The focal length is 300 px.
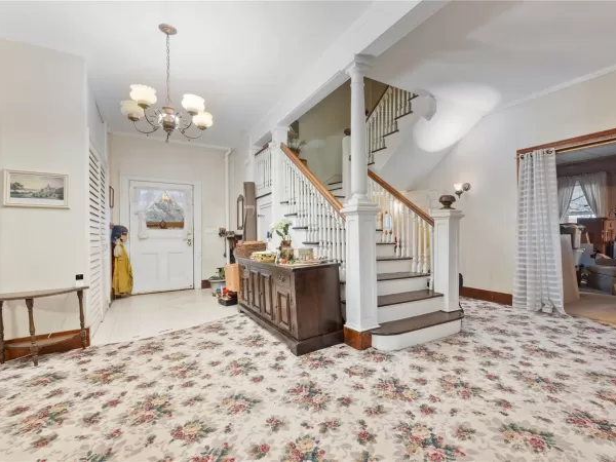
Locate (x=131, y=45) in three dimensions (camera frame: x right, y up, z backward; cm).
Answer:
(-167, 178, -309)

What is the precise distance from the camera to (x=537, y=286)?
3.78 meters

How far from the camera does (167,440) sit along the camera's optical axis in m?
1.66

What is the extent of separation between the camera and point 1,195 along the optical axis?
9.89ft

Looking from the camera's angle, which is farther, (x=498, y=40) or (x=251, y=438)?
(x=498, y=40)

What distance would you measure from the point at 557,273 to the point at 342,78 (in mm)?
3566

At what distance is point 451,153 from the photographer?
4.95 meters

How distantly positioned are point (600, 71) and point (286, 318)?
4.49 metres

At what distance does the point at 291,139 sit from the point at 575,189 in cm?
715

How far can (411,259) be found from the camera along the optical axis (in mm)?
3779

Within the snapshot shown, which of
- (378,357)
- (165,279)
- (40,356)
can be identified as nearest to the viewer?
(378,357)

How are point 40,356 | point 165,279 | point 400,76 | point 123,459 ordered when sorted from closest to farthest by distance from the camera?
1. point 123,459
2. point 40,356
3. point 400,76
4. point 165,279

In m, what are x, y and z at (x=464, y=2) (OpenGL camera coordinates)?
(1.28, 1.85, -2.37)

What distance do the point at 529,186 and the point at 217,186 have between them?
5554 mm

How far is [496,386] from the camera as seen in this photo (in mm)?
1978

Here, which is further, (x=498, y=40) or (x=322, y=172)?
(x=322, y=172)

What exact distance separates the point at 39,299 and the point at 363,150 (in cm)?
341

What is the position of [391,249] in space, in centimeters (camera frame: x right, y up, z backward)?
(114, -25, -399)

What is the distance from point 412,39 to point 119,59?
2.98m

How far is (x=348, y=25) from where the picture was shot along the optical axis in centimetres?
265

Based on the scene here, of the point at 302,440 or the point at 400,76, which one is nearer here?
the point at 302,440

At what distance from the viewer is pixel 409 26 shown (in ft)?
7.61

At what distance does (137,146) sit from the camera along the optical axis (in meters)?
5.91
